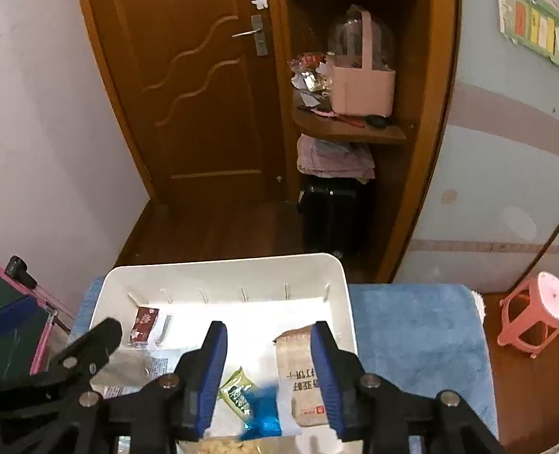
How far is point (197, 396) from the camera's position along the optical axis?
6.8 centimetres

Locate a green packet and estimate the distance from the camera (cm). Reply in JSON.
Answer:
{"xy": [238, 392], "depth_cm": 27.2}

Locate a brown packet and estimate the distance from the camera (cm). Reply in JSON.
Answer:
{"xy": [298, 378], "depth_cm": 28.4}

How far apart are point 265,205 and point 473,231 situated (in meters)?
1.08

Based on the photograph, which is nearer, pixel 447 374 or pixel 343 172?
pixel 447 374

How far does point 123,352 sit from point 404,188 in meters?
0.71

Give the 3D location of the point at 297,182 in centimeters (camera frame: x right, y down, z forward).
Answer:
(9.5, -23.6, 146.1)

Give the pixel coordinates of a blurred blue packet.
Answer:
(263, 412)

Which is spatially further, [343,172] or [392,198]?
[343,172]

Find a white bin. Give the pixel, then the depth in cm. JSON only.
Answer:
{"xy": [346, 306], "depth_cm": 27.7}

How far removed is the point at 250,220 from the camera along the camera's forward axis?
1.48m

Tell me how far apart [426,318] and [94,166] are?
1.37 m

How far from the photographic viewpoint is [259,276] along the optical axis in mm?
344

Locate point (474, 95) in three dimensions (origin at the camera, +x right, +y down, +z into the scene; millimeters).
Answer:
(455, -321, 469)

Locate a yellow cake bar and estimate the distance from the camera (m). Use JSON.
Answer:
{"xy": [229, 450], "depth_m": 0.194}

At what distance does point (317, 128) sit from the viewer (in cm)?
68.8

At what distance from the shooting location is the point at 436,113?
507 mm

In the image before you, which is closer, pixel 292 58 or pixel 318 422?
pixel 318 422

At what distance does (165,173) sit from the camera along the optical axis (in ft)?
4.87

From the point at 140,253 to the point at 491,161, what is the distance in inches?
62.76

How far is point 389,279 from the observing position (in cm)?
98.4

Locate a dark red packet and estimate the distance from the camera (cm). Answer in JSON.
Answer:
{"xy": [143, 324], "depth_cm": 34.4}

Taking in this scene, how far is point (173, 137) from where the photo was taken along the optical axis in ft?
4.32
